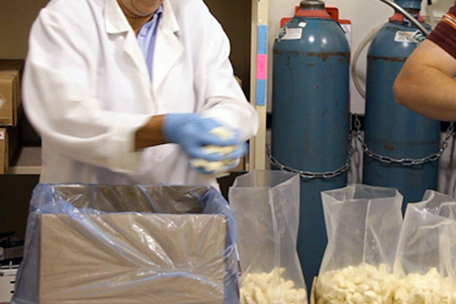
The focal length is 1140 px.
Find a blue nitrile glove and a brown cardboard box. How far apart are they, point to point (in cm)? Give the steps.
Blue nitrile glove: pixel (197, 135), depth ≈ 234.0 cm
Brown cardboard box: pixel (132, 261), depth ≈ 213.3 cm
Difference in the image plane ≈ 25.1 cm
Depth difference = 234.0 - 213.3 = 20.7 cm
Distance = √(difference in the image plane² + depth difference²) = √(25.1² + 20.7²) = 32.5 cm
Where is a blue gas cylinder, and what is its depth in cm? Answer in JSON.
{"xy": [310, 115], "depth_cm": 373.2}
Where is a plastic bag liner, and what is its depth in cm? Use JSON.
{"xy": [360, 248], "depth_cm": 233.6}
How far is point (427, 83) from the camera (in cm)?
283.8
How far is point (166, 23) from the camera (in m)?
2.666
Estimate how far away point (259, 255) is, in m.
2.323
